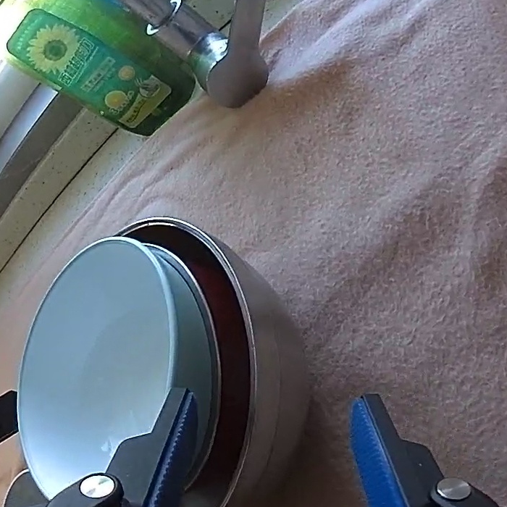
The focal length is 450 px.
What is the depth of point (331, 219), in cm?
22.0
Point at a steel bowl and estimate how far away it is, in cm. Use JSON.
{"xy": [264, 398], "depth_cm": 13.8}
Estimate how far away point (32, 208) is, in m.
0.540
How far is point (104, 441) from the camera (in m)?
0.153
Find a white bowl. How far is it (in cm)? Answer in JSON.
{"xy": [119, 326], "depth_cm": 16.4}
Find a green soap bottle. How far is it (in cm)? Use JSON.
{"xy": [78, 42], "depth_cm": 31.0}
